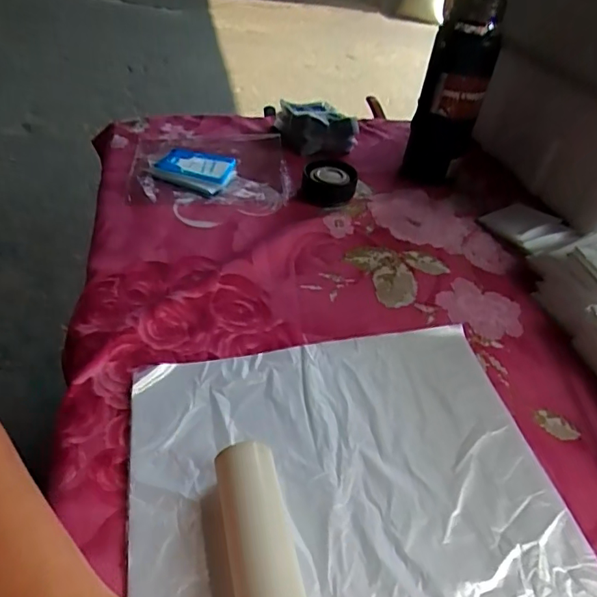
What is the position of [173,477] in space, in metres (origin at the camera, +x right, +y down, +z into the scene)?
(-0.087, 0.125, 0.347)

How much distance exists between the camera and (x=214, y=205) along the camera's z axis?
23.12 inches

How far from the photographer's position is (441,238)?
0.570m

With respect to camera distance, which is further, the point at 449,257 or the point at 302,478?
the point at 449,257

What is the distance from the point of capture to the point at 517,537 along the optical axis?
339mm

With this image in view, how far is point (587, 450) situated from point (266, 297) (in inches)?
11.95

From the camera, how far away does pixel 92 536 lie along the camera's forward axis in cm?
32.1

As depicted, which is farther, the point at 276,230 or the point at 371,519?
the point at 276,230

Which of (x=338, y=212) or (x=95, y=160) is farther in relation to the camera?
(x=95, y=160)

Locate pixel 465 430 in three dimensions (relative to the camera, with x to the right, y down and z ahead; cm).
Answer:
(13.2, 10.5, 39.6)

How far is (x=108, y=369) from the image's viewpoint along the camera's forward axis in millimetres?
416

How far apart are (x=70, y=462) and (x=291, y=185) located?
1.276 feet

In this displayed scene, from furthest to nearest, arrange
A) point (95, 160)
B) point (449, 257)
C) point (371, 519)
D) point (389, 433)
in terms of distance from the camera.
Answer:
point (95, 160) → point (449, 257) → point (389, 433) → point (371, 519)

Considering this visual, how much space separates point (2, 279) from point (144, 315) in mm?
1062

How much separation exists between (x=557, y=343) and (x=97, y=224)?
1.597 ft

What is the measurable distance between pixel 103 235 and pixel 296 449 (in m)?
0.316

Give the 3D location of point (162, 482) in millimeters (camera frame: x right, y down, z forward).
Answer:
(-93, 127, 342)

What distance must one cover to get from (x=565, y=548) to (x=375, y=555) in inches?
5.17

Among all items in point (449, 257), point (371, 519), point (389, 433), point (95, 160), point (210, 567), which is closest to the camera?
point (210, 567)

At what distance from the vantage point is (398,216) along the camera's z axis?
0.588 m

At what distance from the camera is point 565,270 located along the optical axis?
503 mm

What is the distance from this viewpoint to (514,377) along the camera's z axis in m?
0.446

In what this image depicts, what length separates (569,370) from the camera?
45.4cm
